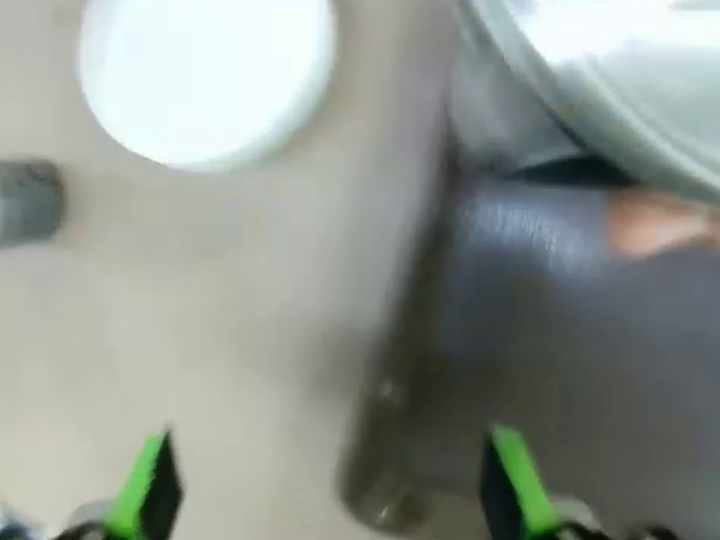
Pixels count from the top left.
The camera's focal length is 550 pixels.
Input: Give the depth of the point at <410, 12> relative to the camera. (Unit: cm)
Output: 24.8 centimetres from the camera.
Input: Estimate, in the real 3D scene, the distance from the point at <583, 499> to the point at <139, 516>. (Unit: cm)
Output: About 24.9 centimetres apart.
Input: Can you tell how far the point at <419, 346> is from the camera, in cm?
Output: Estimated at 26.6 centimetres.
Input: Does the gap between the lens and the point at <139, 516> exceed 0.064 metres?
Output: yes
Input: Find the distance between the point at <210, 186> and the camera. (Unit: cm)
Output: I'd estimate 27.6 centimetres.
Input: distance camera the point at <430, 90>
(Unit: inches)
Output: I'd say 9.9 inches.
